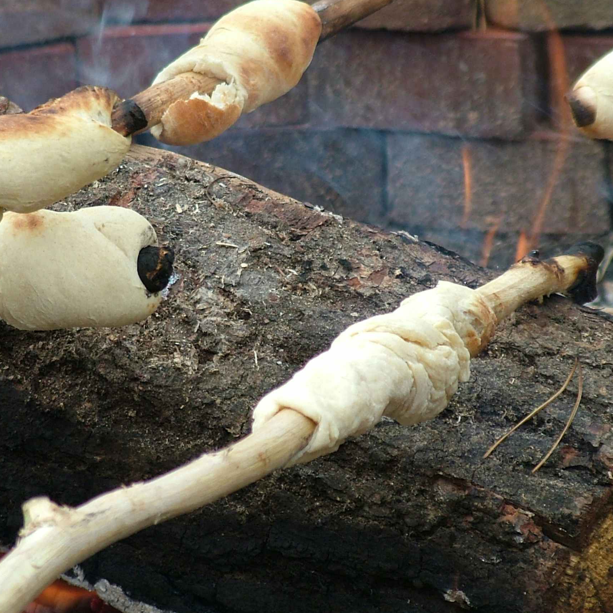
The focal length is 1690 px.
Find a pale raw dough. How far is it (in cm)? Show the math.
Position in the image: (386, 369)
Edge pixels: (255, 427), (489, 308)
Size in pixels = √((489 − 255)² + (427 − 308)²) = 263 px
Real size ≈ 9.6 cm
Depth = focal length × real size / size in pixels = 1690 × 9.6 / 263 = 61.7 cm
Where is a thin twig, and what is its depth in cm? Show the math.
Position in the image: (567, 421)
Edge pixels: (534, 474), (583, 371)
Size in pixels = √((583 − 534)² + (474 − 371)²) = 114 px
Real size ≈ 4.9 cm
Depth = focal length × real size / size in pixels = 1690 × 4.9 / 114 = 72.6 cm
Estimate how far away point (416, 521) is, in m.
0.711
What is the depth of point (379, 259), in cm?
78.6
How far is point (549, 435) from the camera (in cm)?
70.8
